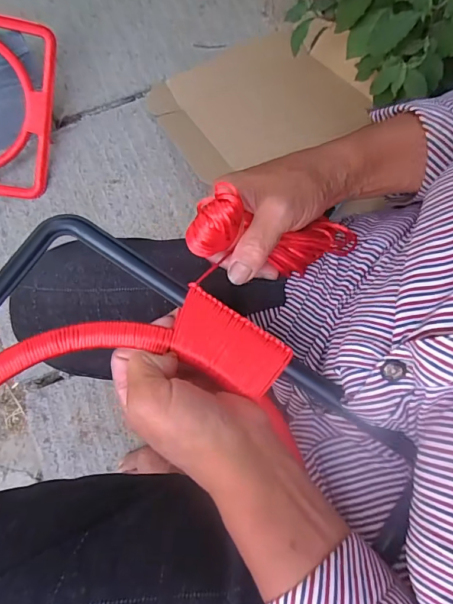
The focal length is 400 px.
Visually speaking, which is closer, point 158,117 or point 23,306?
point 23,306

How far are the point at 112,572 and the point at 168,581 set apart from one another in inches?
1.48

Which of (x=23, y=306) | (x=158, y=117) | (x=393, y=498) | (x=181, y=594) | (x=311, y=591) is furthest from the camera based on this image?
(x=158, y=117)

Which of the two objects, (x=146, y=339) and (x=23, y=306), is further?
(x=23, y=306)

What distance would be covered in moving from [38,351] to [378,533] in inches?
10.07

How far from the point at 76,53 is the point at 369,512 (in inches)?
38.36

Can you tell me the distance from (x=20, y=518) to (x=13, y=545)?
2.0cm

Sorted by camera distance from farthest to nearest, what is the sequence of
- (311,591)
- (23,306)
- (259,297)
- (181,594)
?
(23,306) > (259,297) > (181,594) > (311,591)

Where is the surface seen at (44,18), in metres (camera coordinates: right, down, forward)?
(-0.410, -0.638, 0.857)

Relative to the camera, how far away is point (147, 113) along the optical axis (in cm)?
82.7

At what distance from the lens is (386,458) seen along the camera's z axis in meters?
0.293

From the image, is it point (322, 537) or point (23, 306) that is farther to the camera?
point (23, 306)

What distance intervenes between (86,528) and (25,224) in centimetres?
64.2

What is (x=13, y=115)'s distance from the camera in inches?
30.61

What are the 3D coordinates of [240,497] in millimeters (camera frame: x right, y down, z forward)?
(7, 109, 231)

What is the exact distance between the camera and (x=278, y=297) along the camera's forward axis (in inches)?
13.89

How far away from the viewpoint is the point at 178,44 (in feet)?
2.798

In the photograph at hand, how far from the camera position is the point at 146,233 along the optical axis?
0.781m

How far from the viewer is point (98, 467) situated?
676 millimetres

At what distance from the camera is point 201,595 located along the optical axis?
0.263 m

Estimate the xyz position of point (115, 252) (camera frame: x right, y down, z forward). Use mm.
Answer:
(-82, -36, 287)

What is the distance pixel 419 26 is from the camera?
1.882ft

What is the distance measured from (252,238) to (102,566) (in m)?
0.243
